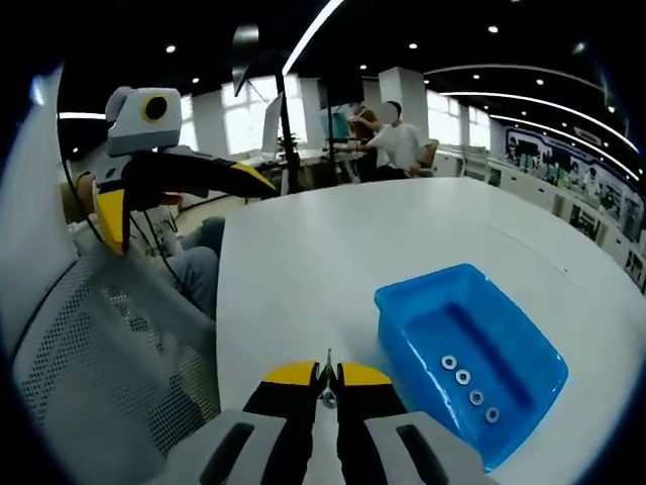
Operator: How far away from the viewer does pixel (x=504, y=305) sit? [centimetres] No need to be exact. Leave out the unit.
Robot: 14
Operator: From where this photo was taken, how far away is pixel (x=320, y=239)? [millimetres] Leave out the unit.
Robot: 374
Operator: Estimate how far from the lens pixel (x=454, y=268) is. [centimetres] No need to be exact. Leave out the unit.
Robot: 19
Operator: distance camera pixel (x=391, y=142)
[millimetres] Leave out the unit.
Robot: 1676
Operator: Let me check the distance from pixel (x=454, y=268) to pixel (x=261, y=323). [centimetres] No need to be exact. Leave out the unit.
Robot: 21
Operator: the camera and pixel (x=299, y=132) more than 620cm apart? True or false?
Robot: false
